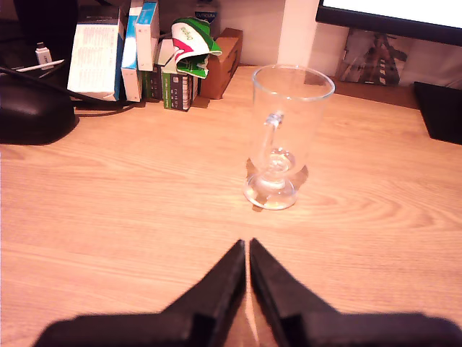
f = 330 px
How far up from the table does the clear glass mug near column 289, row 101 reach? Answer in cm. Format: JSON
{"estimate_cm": 11.2}
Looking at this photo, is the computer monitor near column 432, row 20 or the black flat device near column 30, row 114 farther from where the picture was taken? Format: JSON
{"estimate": "computer monitor"}
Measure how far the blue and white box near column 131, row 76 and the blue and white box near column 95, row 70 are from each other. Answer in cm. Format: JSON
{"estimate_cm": 4.4}
